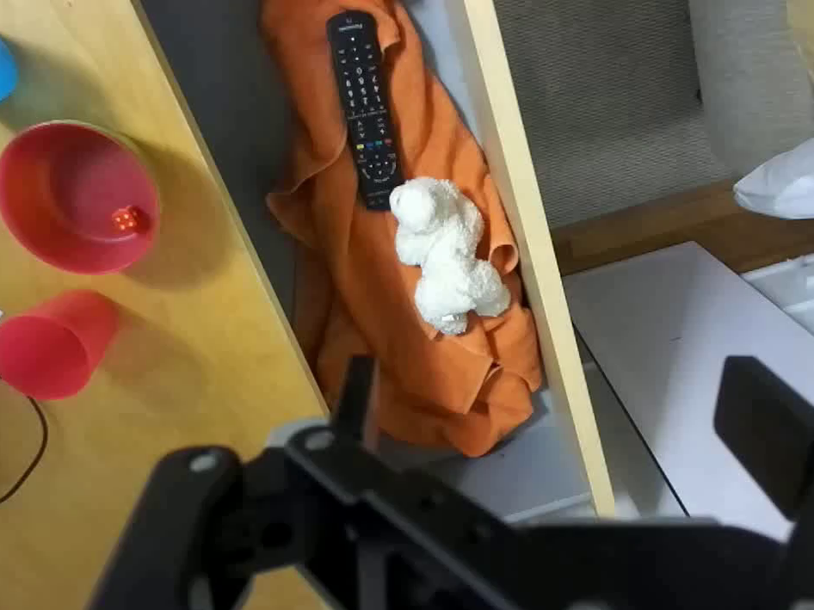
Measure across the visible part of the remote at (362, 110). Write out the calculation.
Real size ≈ 5.0 cm
Endpoints: (344, 114), (388, 106)
Apparent size = √((388 − 344)² + (114 − 106)²) = 45 px
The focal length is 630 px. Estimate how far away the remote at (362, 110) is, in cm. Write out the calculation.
Distance from the camera = focal length × real size / apparent size = 630 × 5.0 / 45 = 70.0 cm
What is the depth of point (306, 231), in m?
0.766
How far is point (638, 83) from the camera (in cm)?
125.7
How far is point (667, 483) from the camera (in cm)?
86.1
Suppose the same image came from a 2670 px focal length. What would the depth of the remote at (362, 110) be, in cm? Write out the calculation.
Distance from the camera = focal length × real size / apparent size = 2670 × 5.0 / 45 = 296.7 cm
